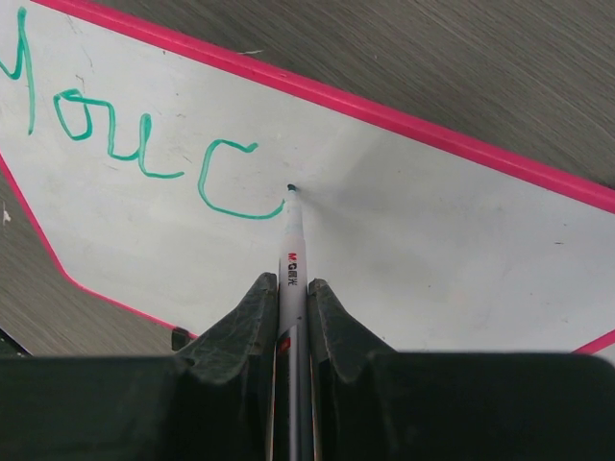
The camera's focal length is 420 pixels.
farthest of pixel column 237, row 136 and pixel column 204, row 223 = pixel column 204, row 223
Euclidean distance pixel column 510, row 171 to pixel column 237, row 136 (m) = 0.11
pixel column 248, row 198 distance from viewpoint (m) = 0.20
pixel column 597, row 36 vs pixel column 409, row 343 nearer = pixel column 409, row 343
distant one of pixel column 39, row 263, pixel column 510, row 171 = pixel column 39, row 263
